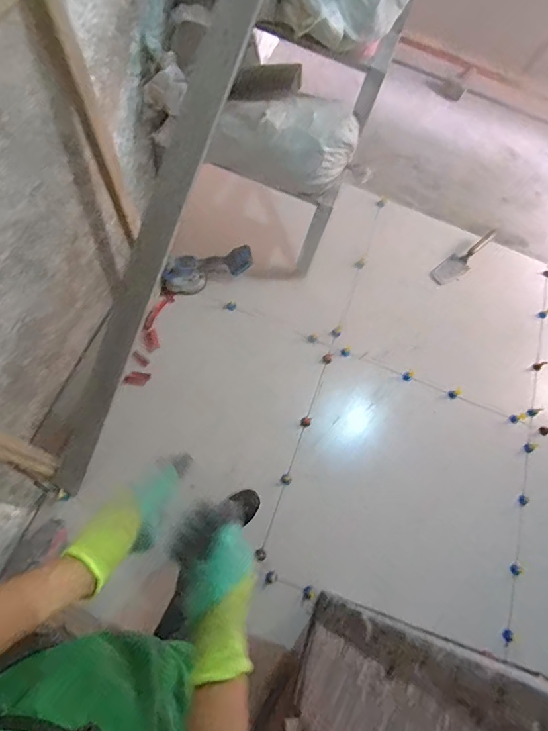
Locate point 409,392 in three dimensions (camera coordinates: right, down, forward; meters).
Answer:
(0.469, 0.095, 1.498)

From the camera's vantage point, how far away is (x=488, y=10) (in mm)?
1940

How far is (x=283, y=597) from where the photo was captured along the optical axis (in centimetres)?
122.2

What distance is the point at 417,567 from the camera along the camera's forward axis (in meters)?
1.346

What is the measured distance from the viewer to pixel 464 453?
1.461 m

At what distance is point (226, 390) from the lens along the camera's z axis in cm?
149.5

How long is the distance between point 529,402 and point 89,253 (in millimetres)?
1509

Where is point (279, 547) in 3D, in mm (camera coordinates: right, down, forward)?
(16, 533, 1263)

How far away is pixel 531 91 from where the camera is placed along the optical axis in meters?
2.106

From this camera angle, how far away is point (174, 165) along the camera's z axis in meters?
0.900

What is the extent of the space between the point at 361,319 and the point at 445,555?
2.701 ft

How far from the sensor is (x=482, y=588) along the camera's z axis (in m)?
1.303

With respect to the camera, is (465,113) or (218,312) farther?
(465,113)

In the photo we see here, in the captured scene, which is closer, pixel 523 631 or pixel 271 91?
pixel 271 91

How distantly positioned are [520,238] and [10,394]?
196.6cm

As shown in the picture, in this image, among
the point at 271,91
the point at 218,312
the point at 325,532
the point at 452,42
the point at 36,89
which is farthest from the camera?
the point at 452,42

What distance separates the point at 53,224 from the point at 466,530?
1.453 meters

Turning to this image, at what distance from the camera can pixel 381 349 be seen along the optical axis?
1545 millimetres

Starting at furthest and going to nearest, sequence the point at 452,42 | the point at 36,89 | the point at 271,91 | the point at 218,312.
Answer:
the point at 452,42, the point at 218,312, the point at 271,91, the point at 36,89

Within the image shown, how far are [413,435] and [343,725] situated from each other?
0.866 meters

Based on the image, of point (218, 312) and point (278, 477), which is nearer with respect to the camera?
point (278, 477)

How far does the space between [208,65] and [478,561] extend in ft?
4.892

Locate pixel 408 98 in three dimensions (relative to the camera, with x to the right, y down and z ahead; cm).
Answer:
(64.6, -128.7, 208.1)
